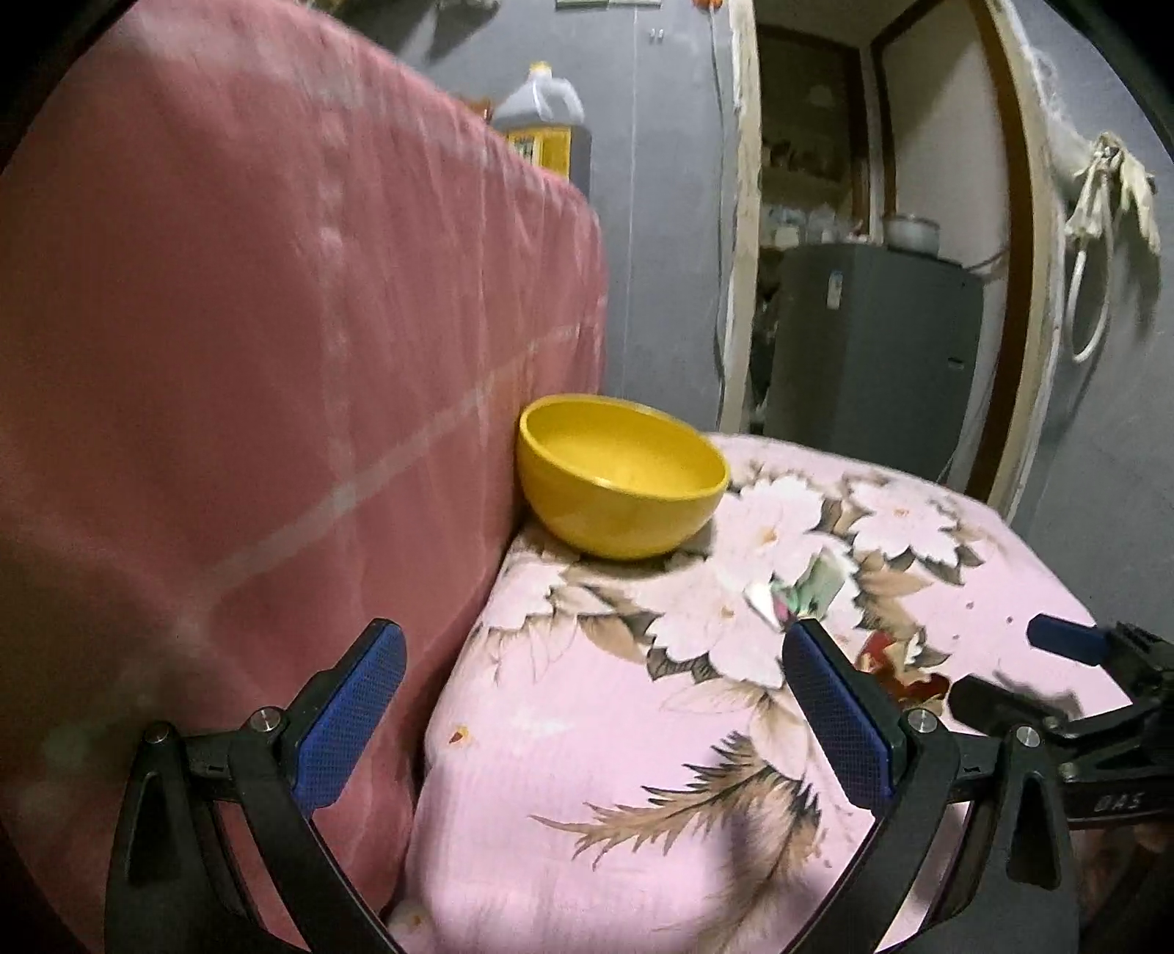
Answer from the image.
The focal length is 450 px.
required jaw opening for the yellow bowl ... 11.6 centimeters
